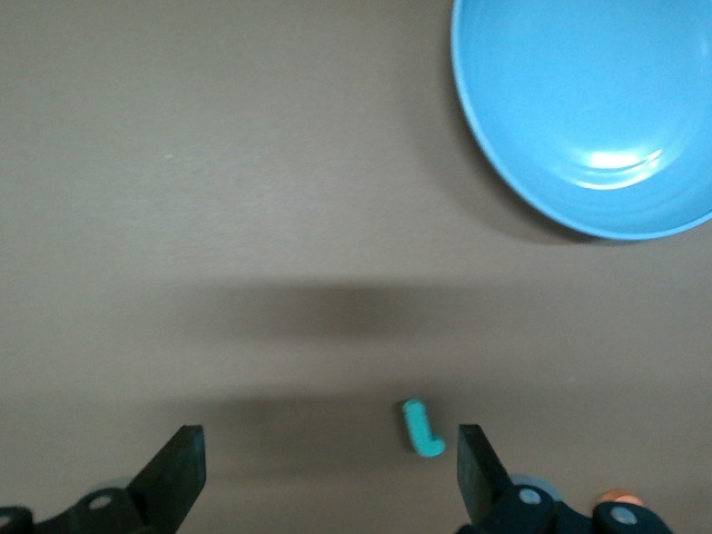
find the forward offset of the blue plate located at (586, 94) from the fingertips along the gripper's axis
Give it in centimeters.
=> 9.8 cm
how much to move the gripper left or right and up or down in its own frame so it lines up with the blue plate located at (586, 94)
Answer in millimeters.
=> right by 142 mm, then up by 157 mm
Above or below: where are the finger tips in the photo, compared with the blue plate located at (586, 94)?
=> below
